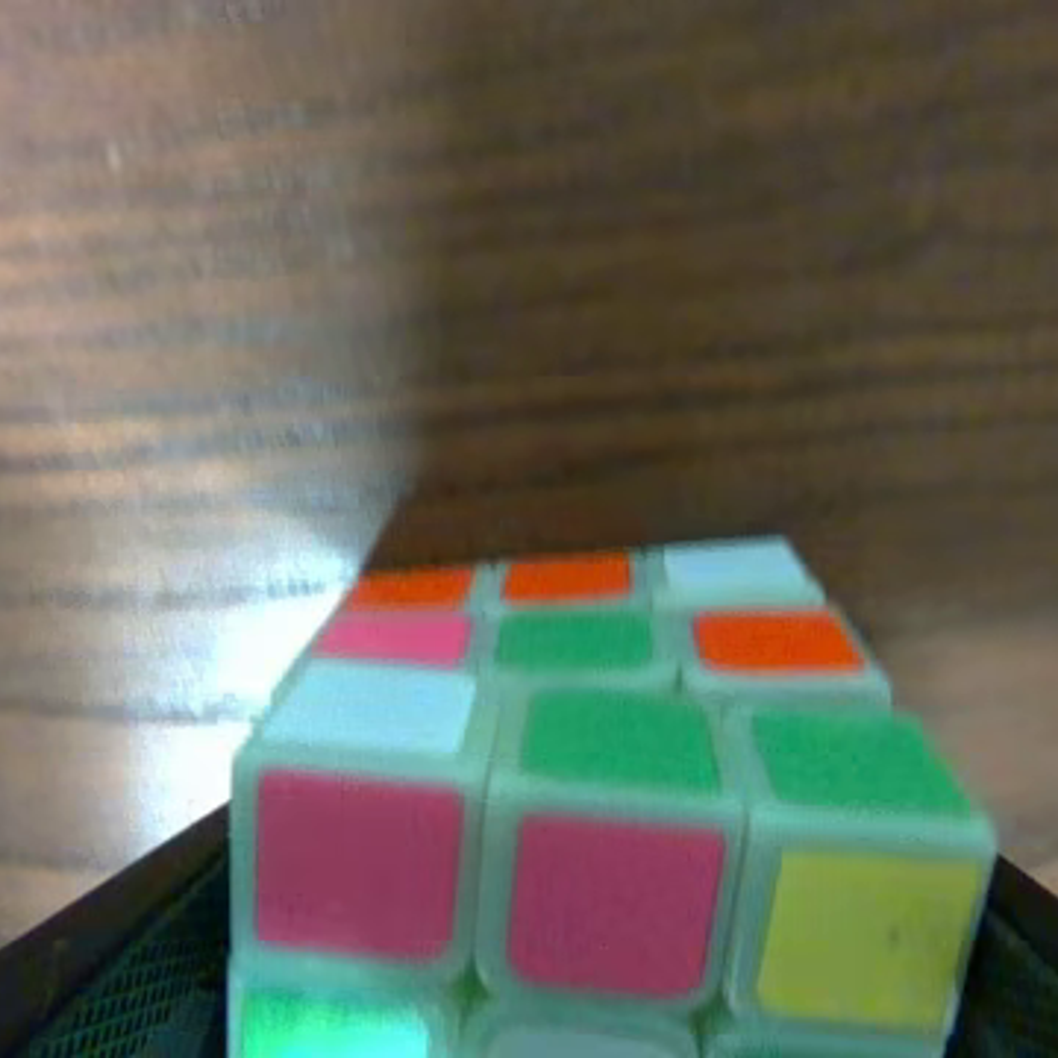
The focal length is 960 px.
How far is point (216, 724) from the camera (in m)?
0.129
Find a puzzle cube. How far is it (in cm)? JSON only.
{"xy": [362, 762], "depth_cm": 7.4}
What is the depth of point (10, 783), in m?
0.132
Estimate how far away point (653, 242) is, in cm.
11.1
